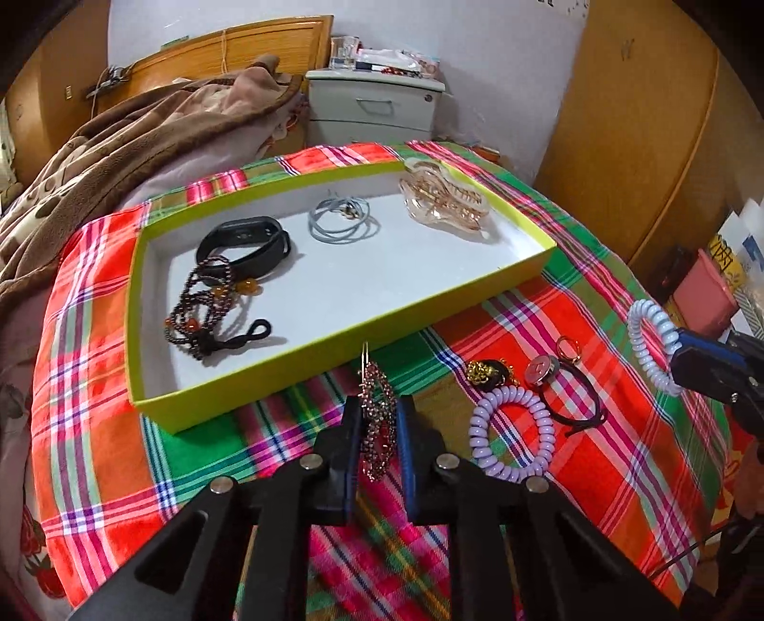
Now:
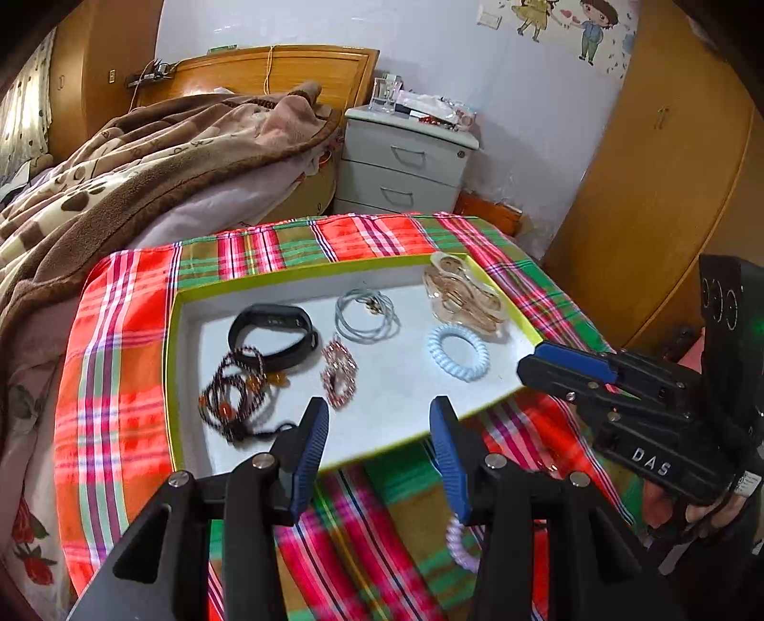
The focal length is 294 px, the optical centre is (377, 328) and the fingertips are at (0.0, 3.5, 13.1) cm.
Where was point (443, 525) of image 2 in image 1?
[462, 418]
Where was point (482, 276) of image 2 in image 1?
[459, 176]
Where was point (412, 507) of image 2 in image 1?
[418, 403]
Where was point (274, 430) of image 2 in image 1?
[245, 335]
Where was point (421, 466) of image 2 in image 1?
[424, 362]
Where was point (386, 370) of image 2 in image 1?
[365, 263]
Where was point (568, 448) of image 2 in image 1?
[589, 339]
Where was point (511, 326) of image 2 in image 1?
[498, 219]
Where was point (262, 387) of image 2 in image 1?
[231, 294]
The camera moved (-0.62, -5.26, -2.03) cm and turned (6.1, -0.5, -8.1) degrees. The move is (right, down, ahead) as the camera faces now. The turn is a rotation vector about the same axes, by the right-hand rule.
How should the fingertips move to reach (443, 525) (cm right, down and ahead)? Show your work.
In image 1: (462, 418)
Lens distortion: too large to triangulate
Depth by eye ≈ 14.8 cm
Right of the camera ≈ 4.0 cm
Down from the camera ≈ 12.1 cm
Offset = (right, down, depth) - fingertips = (4.0, 12.1, 14.8) - (0.0, 3.5, 13.1) = (4.0, 8.6, 1.7) cm
Would closing now pinch that exact spot? no
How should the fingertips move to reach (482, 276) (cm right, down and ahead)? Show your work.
In image 1: (459, 176)
Lens distortion: too large to triangulate
Depth by eye ≈ 27.9 cm
Right of the camera ≈ 10.5 cm
Down from the camera ≈ -5.2 cm
Offset = (right, down, depth) - fingertips = (10.5, -5.2, 27.9) - (0.0, 3.5, 13.1) = (10.5, -8.7, 14.8) cm
Would closing now pinch that exact spot? no
